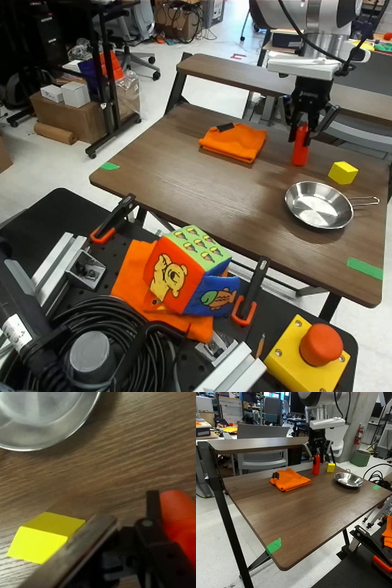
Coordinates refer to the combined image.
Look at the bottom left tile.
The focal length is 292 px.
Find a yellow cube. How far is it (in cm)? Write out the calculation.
Position in the image: (44, 537)
Endpoints: (16, 559), (64, 515)
Size in pixels = √((64 − 16)² + (559 − 515)²) = 65 px
Physical size ≈ 5.1 cm
Depth = focal length × physical size ÷ size in pixels = 292 × 5.1 ÷ 65 = 22.9 cm
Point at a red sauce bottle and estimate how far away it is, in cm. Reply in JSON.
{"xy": [193, 530], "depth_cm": 13.6}
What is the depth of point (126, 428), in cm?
23.9
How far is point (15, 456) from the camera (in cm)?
26.1
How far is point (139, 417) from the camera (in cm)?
23.6
